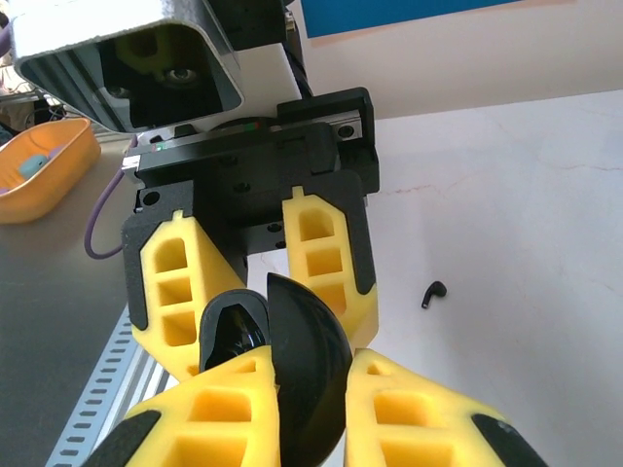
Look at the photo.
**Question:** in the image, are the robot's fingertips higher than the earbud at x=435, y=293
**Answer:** no

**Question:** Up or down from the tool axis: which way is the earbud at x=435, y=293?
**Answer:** down

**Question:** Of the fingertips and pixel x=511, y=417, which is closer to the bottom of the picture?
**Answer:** pixel x=511, y=417

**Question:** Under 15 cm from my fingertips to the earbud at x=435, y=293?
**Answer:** no

